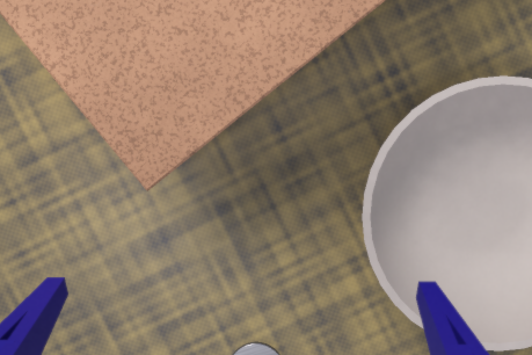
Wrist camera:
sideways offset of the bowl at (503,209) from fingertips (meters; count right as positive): 0.102
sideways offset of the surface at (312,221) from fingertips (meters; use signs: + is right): 0.022
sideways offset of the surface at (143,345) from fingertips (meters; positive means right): -0.052
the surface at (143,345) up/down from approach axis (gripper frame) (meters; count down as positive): 0.094
